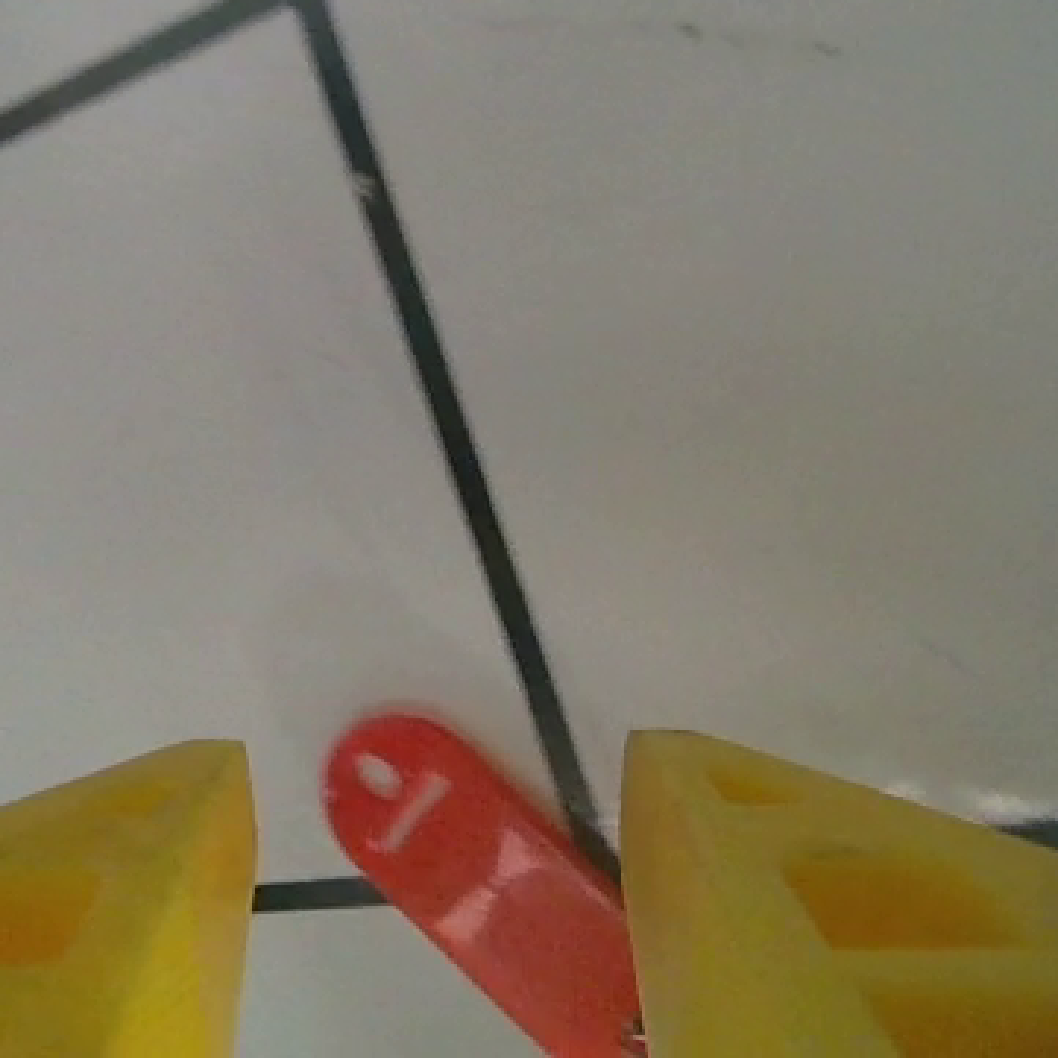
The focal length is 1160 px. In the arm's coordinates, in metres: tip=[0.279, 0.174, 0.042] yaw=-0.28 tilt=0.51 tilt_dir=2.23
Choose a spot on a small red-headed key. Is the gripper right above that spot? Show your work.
Small red-headed key: pixel (432, 825)
Going straight down, the gripper lands at: (557, 647)
Gap right in the picture ≈ -0.014 m
Gap up in the picture ≈ -0.023 m
Picture right, in the arm's axes = (cos(yaw), sin(yaw)) = (cos(-0.28), sin(-0.28)) = (0.961, -0.276)
Picture up, in the arm's axes = (-sin(yaw), cos(yaw)) = (0.276, 0.961)
Move = gap right × picture right + gap up × picture up = -0.014 × (0.961, -0.276) + (-0.023) × (0.276, 0.961) = (-0.020, -0.018) m
Goal = tip + move = (0.279, 0.174) + (-0.020, -0.018) = (0.259, 0.156) m
Length of the move = √((-0.020)² + (-0.018)²) = 0.027 m
Lined up (within 0.02 m)? 0.027 ≥ 0.02, so no
